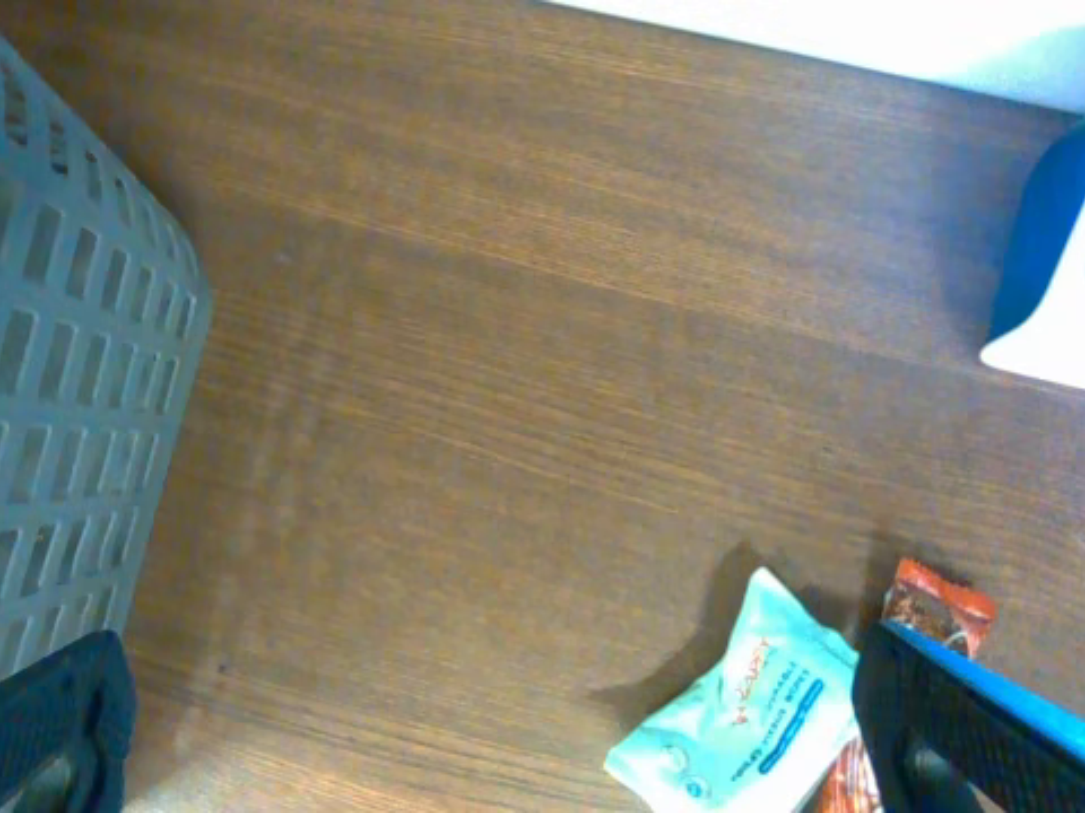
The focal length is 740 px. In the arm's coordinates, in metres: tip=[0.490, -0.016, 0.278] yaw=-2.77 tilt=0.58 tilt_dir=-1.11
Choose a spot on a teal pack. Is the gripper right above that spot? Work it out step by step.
Teal pack: pixel (735, 746)
Where the gripper would land: (528, 541)
Offset right in the picture ≈ 0.098 m
Offset up in the picture ≈ -0.093 m
Picture right, in the arm's axes = (cos(yaw), sin(yaw)) = (cos(-2.77), sin(-2.77)) = (-0.932, -0.363)
Picture up, in the arm's axes = (-sin(yaw), cos(yaw)) = (0.363, -0.932)
Move = offset right * picture right + offset up * picture up = 0.098 * (-0.932, -0.363) + (-0.093) * (0.363, -0.932) = (-0.125, 0.051) m
New position = tip + move = (0.490, -0.016) + (-0.125, 0.051) = (0.365, 0.035) m
Length of the move = sqrt((-0.125)^2 + 0.051^2) = 0.135 m
Lined up (within 0.02 m)? 0.135 >= 0.02, so no
